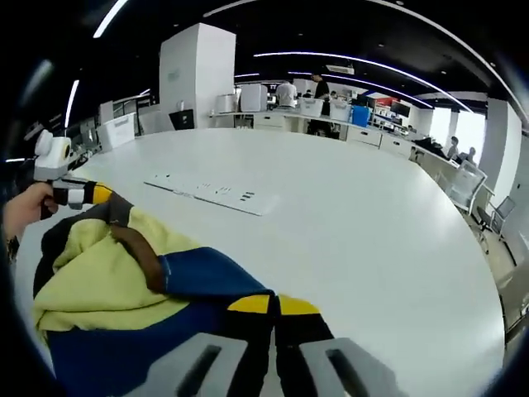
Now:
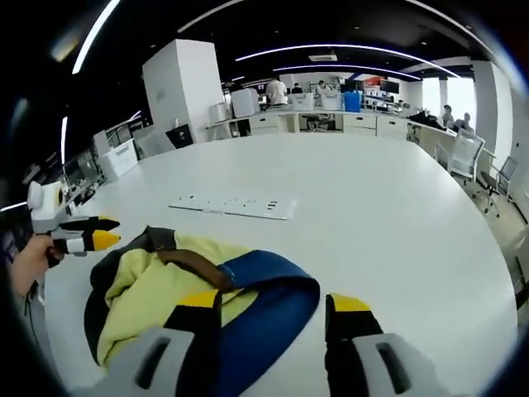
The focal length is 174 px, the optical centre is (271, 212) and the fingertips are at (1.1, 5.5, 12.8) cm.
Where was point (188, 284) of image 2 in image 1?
[126, 272]
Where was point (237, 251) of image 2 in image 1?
[185, 244]
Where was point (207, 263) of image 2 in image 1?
[149, 250]
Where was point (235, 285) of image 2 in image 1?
[166, 286]
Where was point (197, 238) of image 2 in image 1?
[150, 219]
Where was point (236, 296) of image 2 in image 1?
[167, 299]
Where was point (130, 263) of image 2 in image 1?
[79, 234]
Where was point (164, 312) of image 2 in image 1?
[96, 295]
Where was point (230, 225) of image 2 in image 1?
[196, 211]
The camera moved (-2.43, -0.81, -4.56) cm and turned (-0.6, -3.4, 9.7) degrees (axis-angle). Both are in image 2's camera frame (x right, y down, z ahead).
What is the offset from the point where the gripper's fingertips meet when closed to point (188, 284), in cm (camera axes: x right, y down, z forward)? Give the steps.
Match in image 1: (126, 272)
Lens distortion: too large to triangulate
Depth by eye: about 18.3 cm
Right of the camera: about -10.1 cm
Down from the camera: about 8.8 cm
Offset = (right, down, depth) - fingertips = (-10.1, 8.8, 18.3) - (1.1, 5.5, 12.8) = (-11.2, 3.3, 5.5) cm
Between the fingers? no
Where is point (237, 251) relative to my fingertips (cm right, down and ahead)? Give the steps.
Match in image 1: (185, 244)
Lens distortion: too large to triangulate
Depth by eye: about 20.5 cm
Right of the camera = (x - centre x) * depth / focal length = (237 - 271) * 20.5 / 174 = -4.0 cm
Down from the camera = (y - centre y) * depth / focal length = (251 - 212) * 20.5 / 174 = 4.6 cm
Offset = (right, down, depth) - fingertips = (-4.0, 4.6, 20.5) - (1.1, 5.5, 12.8) = (-5.1, -0.9, 7.7) cm
Between the fingers? no
